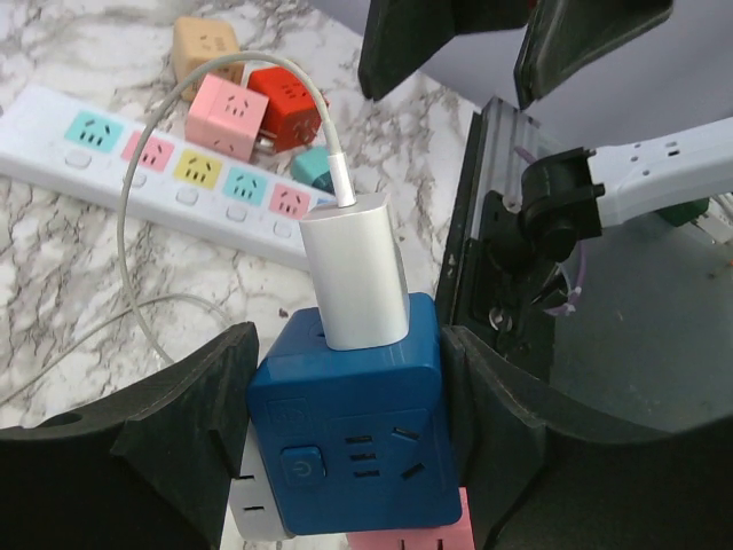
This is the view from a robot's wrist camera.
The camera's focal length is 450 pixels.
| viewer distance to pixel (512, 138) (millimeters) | 681 |
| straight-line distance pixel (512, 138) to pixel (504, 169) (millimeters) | 78 |
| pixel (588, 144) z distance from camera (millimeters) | 727 |
